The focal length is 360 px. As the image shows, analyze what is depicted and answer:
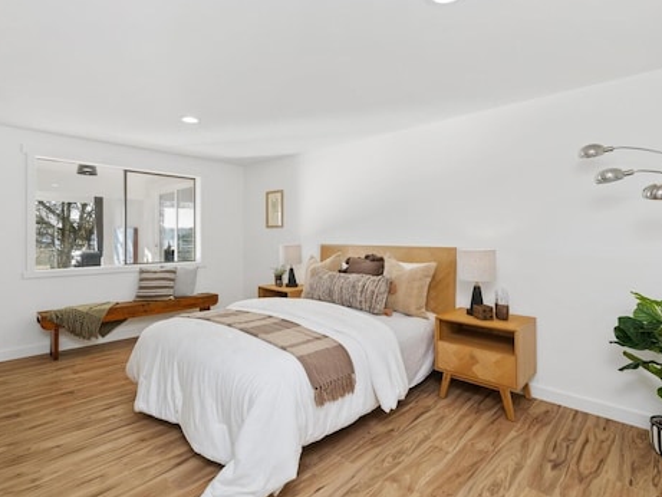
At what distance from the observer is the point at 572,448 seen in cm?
229

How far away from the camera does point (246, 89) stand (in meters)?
2.55

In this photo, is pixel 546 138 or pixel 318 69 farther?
pixel 546 138

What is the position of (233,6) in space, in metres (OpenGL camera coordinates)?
(-0.46, 1.12, -1.60)

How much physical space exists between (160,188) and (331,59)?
12.2ft

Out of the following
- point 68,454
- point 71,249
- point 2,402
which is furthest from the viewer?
point 71,249

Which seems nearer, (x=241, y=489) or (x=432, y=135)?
(x=241, y=489)

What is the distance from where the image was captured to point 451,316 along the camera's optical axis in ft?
9.55

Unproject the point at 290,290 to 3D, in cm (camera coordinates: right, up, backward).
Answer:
(-48, -48, -421)

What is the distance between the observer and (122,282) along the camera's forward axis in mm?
4333

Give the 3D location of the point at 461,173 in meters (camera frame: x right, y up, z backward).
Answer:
(1.17, 0.69, -3.28)

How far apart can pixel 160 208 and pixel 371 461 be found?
4278 millimetres

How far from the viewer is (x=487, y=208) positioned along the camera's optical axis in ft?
10.3

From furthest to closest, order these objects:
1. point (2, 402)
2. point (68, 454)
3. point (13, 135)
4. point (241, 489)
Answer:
point (13, 135)
point (2, 402)
point (68, 454)
point (241, 489)

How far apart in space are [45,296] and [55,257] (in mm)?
511

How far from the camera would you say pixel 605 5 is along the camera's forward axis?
66.6 inches

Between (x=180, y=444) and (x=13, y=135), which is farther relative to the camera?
(x=13, y=135)

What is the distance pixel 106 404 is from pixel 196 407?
3.77ft

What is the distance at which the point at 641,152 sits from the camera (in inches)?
97.9

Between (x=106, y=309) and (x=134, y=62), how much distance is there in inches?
103

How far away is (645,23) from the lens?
1869 millimetres

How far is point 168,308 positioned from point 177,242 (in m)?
1.16

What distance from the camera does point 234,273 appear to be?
5.49 meters
